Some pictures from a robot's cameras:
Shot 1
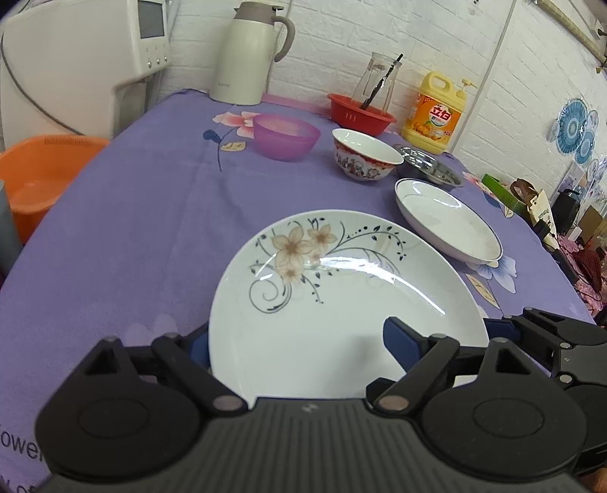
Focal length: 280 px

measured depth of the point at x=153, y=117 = 378 millimetres
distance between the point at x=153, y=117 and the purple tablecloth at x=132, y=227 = 298 millimetres
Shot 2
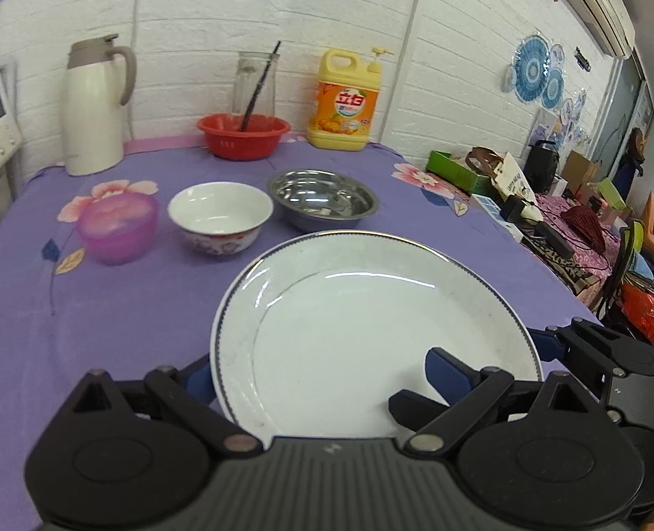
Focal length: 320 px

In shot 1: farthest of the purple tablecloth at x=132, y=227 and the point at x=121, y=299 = The purple tablecloth at x=132, y=227
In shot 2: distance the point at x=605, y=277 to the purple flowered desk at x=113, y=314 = 1207 millimetres
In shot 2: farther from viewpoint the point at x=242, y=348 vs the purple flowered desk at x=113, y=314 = The purple flowered desk at x=113, y=314
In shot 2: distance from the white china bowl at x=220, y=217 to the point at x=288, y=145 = 358 millimetres
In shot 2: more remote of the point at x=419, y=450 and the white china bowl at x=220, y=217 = The white china bowl at x=220, y=217
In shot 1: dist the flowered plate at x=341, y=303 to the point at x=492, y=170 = 1083 millimetres
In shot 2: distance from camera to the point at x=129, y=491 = 38 millimetres
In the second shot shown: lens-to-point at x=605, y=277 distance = 739 millimetres
